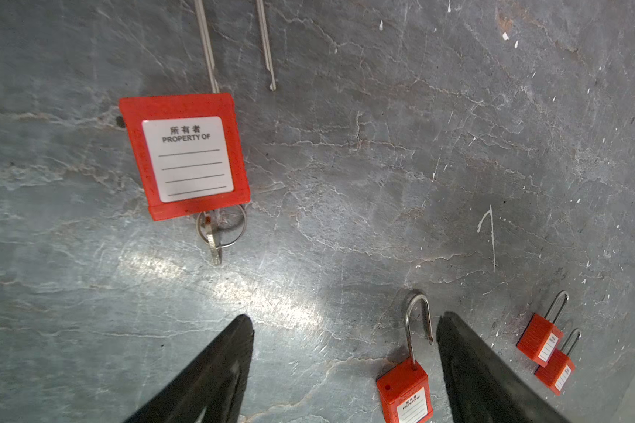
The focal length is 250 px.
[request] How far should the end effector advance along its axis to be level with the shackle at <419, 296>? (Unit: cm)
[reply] About 8.4 centimetres
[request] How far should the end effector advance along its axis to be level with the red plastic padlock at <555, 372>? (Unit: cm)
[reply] About 12.4 centimetres
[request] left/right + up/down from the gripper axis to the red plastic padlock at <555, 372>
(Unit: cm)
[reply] 27.3 centimetres right; 25.6 centimetres down
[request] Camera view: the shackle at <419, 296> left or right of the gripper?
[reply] Right
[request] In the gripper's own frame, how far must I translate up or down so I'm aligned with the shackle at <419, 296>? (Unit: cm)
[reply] 7.7 centimetres down
